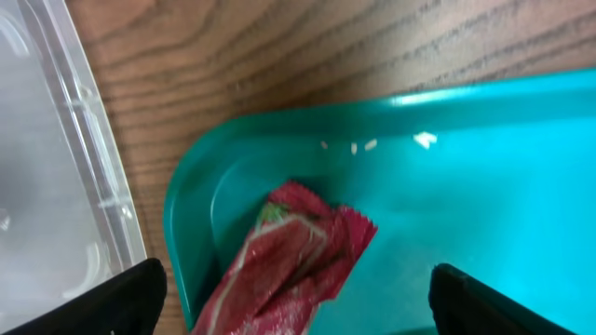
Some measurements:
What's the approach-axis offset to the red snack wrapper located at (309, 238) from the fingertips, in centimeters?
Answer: 2.1
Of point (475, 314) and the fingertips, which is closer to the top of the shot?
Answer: the fingertips
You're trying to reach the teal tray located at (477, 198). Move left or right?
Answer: right
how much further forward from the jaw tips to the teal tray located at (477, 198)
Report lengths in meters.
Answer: 0.027
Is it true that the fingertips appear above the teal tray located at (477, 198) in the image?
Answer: no
